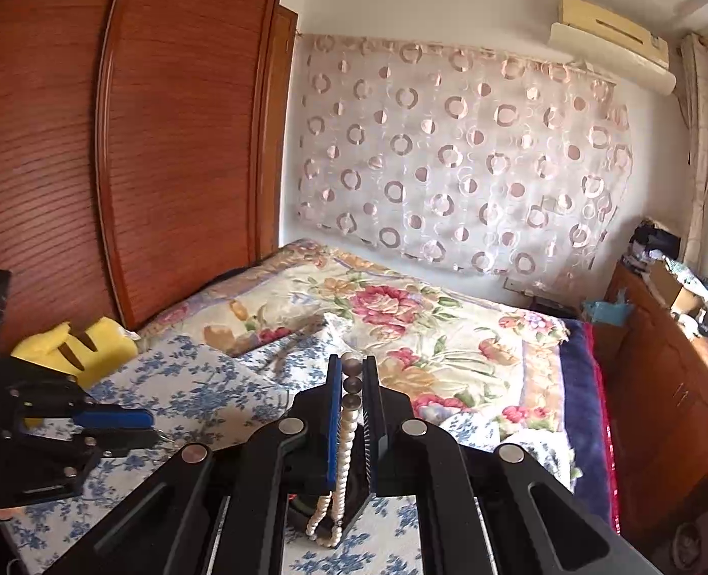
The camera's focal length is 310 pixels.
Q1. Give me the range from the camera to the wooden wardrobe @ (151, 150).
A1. 76.0 centimetres

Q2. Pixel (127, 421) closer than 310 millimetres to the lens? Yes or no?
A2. yes

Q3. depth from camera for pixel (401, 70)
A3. 163.3 centimetres

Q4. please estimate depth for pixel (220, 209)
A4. 115.0 centimetres

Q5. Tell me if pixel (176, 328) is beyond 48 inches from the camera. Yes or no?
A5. no

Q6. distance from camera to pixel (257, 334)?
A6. 94.7 centimetres

